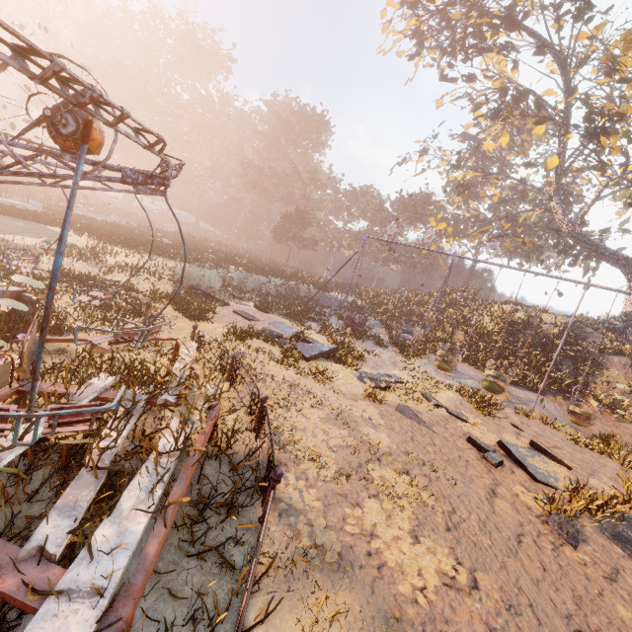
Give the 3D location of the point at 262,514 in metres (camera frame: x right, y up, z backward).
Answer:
(-0.69, -2.55, -4.04)

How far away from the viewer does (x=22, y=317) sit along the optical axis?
24.0 ft

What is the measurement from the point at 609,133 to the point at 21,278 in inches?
1039

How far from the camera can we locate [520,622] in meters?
3.79

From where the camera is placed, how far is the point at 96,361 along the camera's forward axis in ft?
21.7

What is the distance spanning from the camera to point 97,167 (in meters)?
3.00

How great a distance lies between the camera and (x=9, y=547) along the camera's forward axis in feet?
7.83

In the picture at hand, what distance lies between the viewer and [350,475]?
5.33 m

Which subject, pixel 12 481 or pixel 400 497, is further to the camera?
pixel 400 497

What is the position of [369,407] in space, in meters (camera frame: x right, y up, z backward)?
(1.57, -2.67, -9.23)

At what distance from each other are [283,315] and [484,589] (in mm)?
14553

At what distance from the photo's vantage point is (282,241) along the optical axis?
47.1 meters

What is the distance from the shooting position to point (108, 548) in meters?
2.49

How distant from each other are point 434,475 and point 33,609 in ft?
19.8

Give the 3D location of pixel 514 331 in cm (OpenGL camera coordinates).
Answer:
(1321, -102, -2098)

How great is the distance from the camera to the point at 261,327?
47.8ft

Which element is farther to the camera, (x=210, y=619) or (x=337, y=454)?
(x=337, y=454)

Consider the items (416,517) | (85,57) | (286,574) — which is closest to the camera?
(286,574)

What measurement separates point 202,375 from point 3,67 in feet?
15.3

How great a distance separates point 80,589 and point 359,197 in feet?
219

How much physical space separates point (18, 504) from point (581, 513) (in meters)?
9.64

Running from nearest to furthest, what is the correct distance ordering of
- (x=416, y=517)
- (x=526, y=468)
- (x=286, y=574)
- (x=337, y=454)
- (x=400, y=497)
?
1. (x=286, y=574)
2. (x=416, y=517)
3. (x=400, y=497)
4. (x=337, y=454)
5. (x=526, y=468)

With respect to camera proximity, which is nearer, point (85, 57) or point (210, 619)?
point (210, 619)
